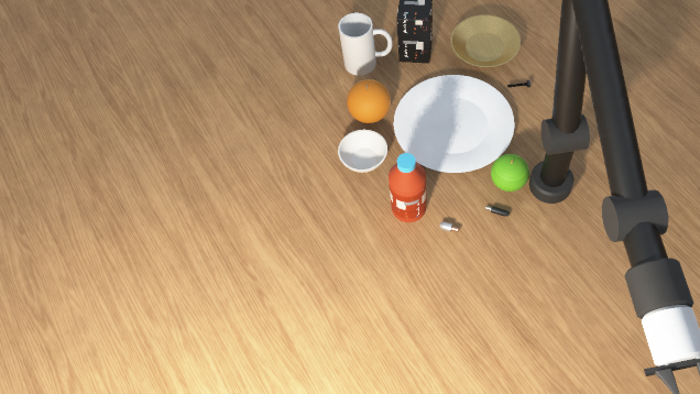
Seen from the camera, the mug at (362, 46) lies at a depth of 1.3 metres.
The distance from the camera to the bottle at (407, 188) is 1.1 metres.
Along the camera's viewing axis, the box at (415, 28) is 1.3 metres out.
